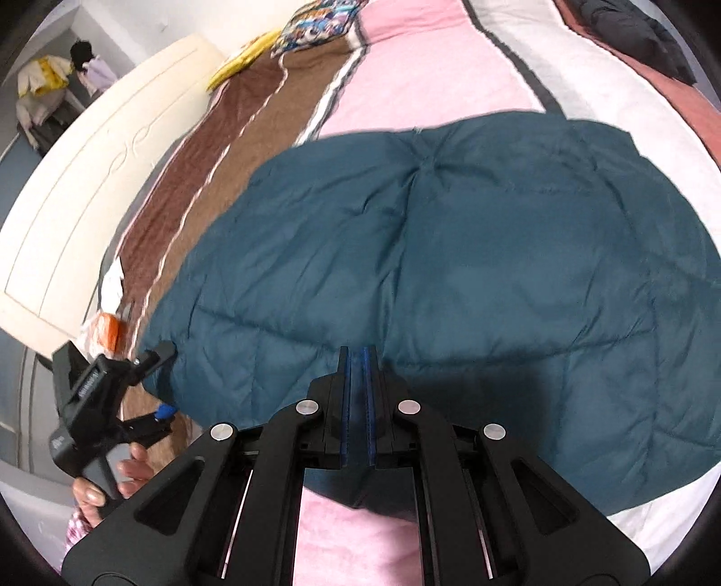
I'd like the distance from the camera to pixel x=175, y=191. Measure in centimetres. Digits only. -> 67.9
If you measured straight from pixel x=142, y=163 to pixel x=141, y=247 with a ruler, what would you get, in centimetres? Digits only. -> 52.2
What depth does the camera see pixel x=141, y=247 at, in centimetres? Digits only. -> 62.0
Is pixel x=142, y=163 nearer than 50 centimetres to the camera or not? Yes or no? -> No
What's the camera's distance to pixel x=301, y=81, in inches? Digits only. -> 30.1
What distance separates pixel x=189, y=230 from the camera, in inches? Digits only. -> 21.4
